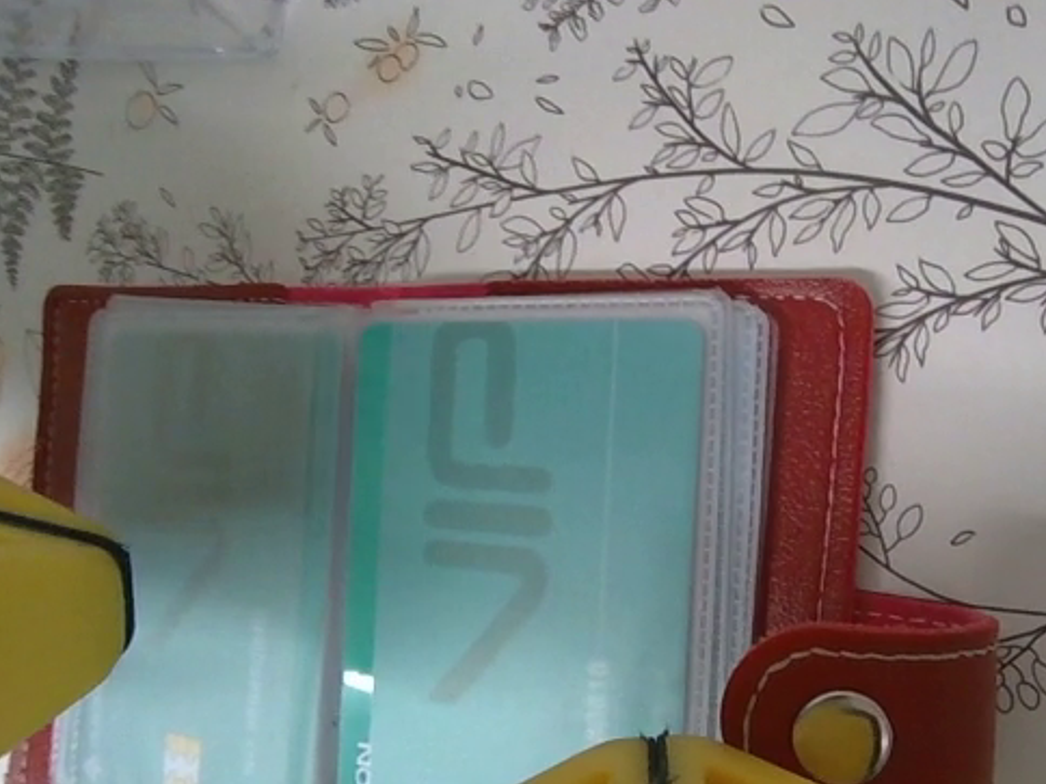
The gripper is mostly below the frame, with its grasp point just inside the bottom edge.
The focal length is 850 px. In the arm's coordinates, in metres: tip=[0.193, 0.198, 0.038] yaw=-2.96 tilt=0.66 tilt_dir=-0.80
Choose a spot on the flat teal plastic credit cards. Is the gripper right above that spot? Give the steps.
Flat teal plastic credit cards: pixel (532, 504)
Spot straight below the gripper: (710, 743)
Error right in the image ≈ -0.025 m
Error up in the image ≈ 0.032 m
Image right, in the arm's axes = (cos(yaw), sin(yaw)) = (cos(-2.96), sin(-2.96)) = (-0.984, -0.181)
Image up, in the arm's axes = (-sin(yaw), cos(yaw)) = (0.181, -0.984)
Move = error right × image right + error up × image up = -0.025 × (-0.984, -0.181) + 0.032 × (0.181, -0.984) = (0.030, -0.027) m
Target = tip + move = (0.193, 0.198) + (0.030, -0.027) = (0.223, 0.171) m
Distance to move = √(0.030² + (-0.027)²) = 0.040 m
Lined up (within 0.02 m)? 0.040 ≥ 0.02, so no
